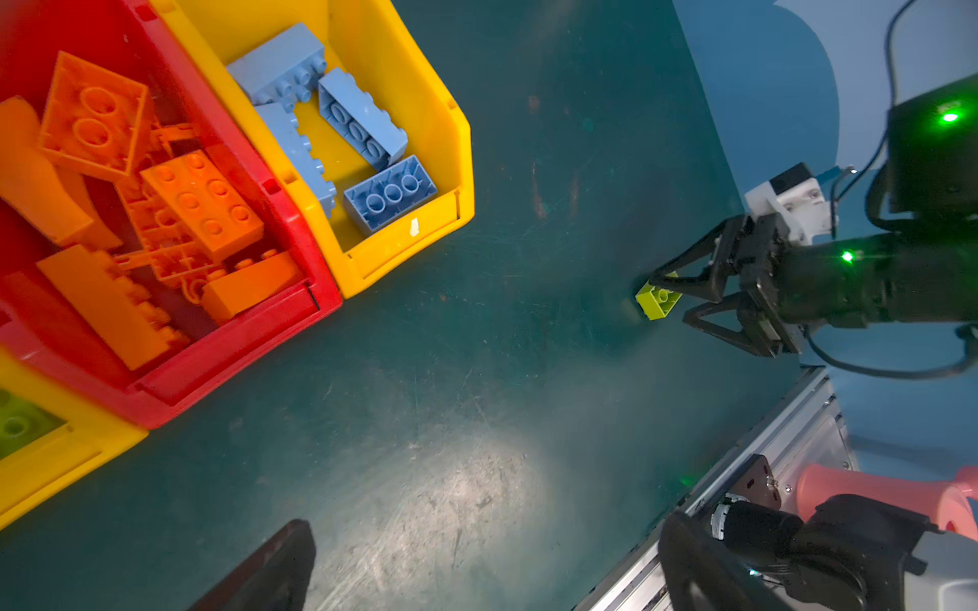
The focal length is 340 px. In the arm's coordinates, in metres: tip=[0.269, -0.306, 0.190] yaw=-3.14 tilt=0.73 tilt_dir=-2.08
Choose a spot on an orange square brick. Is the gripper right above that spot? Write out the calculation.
Orange square brick: at (185, 181)
Going straight down, the gripper lands at: (384, 439)
Offset right in the image ≈ -0.117 m
Offset up in the image ≈ 0.139 m
Image right, in the arm's axes = (cos(yaw), sin(yaw)) = (cos(-3.14), sin(-3.14)) = (-1.000, -0.002)
Image up, in the arm's axes = (-sin(yaw), cos(yaw)) = (0.002, -1.000)
Move = offset right * image right + offset up * image up = -0.117 * (-1.000, -0.002) + 0.139 * (0.002, -1.000) = (0.117, -0.139) m
Goal = tip + move = (0.269, -0.306) + (0.117, -0.139) = (0.386, -0.445) m
Length of the move = sqrt(0.117^2 + (-0.139)^2) = 0.182 m
Lined up (within 0.02 m)? 0.182 >= 0.02, so no
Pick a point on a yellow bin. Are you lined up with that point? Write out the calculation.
Yellow bin: at (219, 28)
Going straight down, the gripper lands at: (384, 439)
Offset right in the image ≈ -0.110 m
Offset up in the image ≈ 0.229 m
Image right, in the arm's axes = (cos(yaw), sin(yaw)) = (cos(-3.14), sin(-3.14)) = (-1.000, -0.002)
Image up, in the arm's axes = (-sin(yaw), cos(yaw)) = (0.002, -1.000)
Move = offset right * image right + offset up * image up = -0.110 * (-1.000, -0.002) + 0.229 * (0.002, -1.000) = (0.110, -0.229) m
Goal = tip + move = (0.269, -0.306) + (0.110, -0.229) = (0.379, -0.535) m
Length of the move = sqrt(0.110^2 + (-0.229)^2) = 0.254 m
Lined up (within 0.02 m)? 0.254 >= 0.02, so no
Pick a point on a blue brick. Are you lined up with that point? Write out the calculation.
Blue brick: at (348, 109)
Going straight down, the gripper lands at: (384, 439)
Offset right in the image ≈ -0.039 m
Offset up in the image ≈ 0.213 m
Image right, in the arm's axes = (cos(yaw), sin(yaw)) = (cos(-3.14), sin(-3.14)) = (-1.000, -0.002)
Image up, in the arm's axes = (-sin(yaw), cos(yaw)) = (0.002, -1.000)
Move = offset right * image right + offset up * image up = -0.039 * (-1.000, -0.002) + 0.213 * (0.002, -1.000) = (0.039, -0.213) m
Goal = tip + move = (0.269, -0.306) + (0.039, -0.213) = (0.308, -0.519) m
Length of the move = sqrt(0.039^2 + (-0.213)^2) = 0.217 m
Lined up (within 0.02 m)? 0.217 >= 0.02, so no
